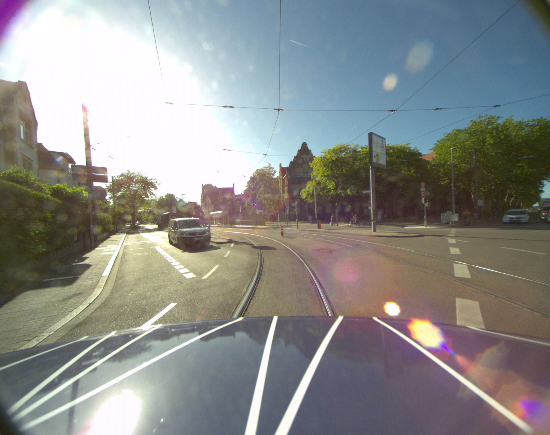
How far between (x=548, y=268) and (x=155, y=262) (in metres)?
13.1

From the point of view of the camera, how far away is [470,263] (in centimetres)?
612

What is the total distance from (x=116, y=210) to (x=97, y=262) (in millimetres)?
29282

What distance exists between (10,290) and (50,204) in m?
4.12

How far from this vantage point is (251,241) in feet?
45.5

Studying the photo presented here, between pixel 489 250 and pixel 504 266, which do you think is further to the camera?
pixel 489 250

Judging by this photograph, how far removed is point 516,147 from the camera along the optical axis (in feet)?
103

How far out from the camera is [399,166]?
28051 millimetres

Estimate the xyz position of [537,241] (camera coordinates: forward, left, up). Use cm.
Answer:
(967, -1310, -111)

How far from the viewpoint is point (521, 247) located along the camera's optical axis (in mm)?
8270

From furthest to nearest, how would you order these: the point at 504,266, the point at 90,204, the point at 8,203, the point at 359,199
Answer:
1. the point at 359,199
2. the point at 90,204
3. the point at 504,266
4. the point at 8,203

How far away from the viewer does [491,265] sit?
5.76m

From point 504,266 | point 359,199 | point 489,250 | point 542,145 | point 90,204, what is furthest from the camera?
point 359,199

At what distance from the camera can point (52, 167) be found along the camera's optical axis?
2372 centimetres

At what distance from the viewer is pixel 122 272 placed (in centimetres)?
688

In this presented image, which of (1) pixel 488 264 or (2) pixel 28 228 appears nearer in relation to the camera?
(2) pixel 28 228

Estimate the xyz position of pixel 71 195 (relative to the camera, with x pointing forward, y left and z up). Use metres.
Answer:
(12.14, 12.85, 1.50)

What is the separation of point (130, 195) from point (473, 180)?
83939mm

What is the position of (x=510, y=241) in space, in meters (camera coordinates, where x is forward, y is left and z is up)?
(10.09, -12.22, -1.13)

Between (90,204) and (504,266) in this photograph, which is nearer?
(504,266)

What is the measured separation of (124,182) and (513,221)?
76068 mm

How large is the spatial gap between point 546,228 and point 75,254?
1332 inches

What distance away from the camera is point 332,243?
11.7 metres
